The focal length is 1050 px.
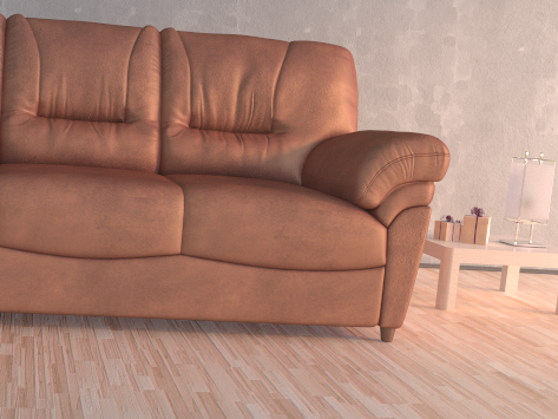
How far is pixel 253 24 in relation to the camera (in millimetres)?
4840

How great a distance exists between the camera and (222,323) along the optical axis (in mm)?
3366

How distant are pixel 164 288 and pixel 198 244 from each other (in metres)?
0.17

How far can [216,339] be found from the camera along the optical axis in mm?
3128

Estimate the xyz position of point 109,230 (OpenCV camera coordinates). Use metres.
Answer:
(-0.49, 0.06, 3.02)

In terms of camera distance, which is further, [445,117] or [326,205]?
[445,117]

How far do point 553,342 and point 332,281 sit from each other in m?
0.85

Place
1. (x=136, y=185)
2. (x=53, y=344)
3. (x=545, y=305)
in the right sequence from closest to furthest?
(x=53, y=344) < (x=136, y=185) < (x=545, y=305)

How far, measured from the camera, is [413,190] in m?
3.25

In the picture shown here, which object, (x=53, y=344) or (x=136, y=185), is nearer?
(x=53, y=344)

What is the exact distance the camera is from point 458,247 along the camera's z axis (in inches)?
158

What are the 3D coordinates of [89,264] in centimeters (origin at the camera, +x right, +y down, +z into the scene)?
(-56, 16, 304)

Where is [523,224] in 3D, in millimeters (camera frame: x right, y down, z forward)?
(1192, 80, 5264)

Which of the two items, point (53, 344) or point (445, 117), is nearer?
point (53, 344)

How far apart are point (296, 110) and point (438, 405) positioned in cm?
154

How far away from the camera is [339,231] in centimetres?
319

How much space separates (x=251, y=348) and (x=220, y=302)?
0.19 metres

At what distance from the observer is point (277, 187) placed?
331cm

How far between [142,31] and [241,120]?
0.48 metres

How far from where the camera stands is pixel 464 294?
4424 millimetres

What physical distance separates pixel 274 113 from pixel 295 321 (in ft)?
3.06

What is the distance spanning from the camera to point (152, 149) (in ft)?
12.0

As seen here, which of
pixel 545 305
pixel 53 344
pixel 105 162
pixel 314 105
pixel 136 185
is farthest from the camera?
pixel 545 305
